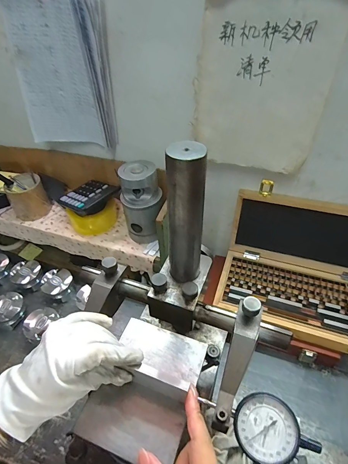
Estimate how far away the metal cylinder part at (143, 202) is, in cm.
64.7
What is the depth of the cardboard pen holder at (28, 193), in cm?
75.4
